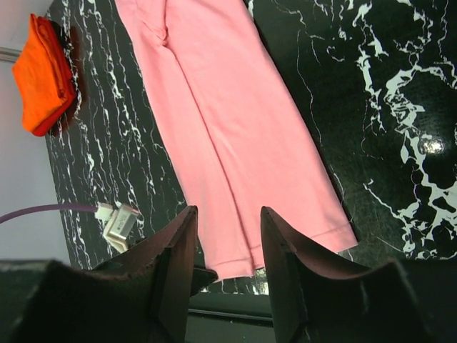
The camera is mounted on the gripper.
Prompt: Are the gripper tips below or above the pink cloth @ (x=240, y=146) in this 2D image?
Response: below

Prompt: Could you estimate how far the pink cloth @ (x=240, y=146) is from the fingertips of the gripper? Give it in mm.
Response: 229

